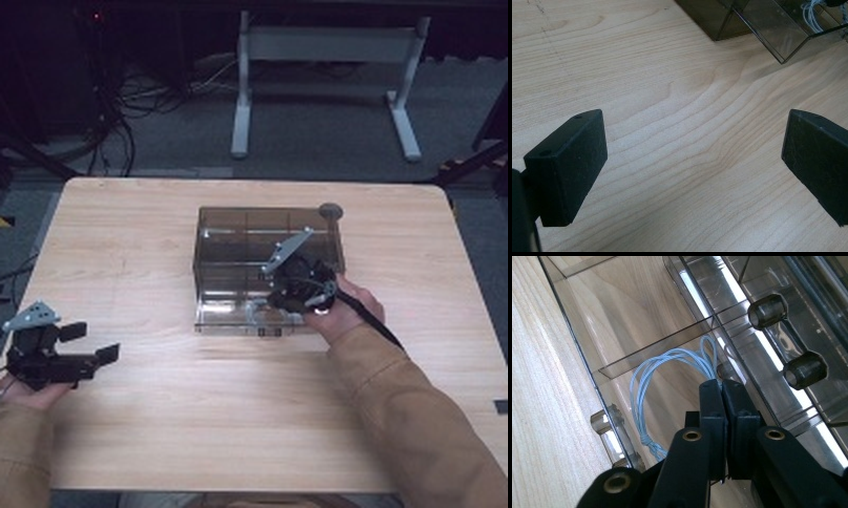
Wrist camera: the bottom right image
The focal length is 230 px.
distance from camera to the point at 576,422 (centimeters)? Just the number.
15.7
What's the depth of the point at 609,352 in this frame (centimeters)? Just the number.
16.9
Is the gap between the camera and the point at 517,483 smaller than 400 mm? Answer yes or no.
yes
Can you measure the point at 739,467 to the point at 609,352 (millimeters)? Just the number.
126
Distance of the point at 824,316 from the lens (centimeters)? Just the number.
6.4
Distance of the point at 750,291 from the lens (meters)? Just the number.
0.094
